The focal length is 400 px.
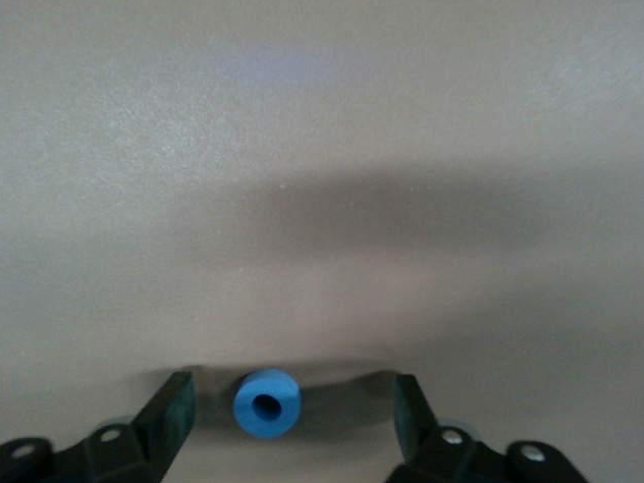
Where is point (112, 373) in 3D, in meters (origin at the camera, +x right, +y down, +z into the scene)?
(-0.081, 0.051, 0.152)

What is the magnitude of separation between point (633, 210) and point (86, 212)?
19.8 centimetres

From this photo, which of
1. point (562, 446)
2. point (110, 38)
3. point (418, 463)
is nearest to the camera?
point (418, 463)

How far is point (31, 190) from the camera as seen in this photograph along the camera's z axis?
0.14 metres

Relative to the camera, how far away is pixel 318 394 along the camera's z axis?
0.501ft

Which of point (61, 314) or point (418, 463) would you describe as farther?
point (61, 314)

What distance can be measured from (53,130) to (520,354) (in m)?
0.19

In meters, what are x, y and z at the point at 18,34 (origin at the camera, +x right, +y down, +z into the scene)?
(-0.102, -0.070, 0.133)

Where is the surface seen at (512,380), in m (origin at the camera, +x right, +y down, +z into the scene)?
(0.074, 0.054, 0.151)

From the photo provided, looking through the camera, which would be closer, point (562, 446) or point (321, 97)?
point (321, 97)

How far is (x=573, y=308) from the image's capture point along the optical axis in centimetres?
14.6

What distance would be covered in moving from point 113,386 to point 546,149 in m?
0.18

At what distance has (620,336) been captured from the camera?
0.15 m

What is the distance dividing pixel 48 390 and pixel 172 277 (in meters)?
0.07

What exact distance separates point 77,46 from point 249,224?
0.273 feet

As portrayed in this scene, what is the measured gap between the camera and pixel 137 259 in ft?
0.47

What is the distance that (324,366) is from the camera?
15.1cm

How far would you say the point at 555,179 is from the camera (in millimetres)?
139

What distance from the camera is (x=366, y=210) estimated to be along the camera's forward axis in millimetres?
141

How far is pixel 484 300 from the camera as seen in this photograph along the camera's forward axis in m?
0.15

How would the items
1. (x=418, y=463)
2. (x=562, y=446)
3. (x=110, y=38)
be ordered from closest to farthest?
(x=418, y=463), (x=110, y=38), (x=562, y=446)

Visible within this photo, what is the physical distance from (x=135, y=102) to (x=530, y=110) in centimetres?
13.7
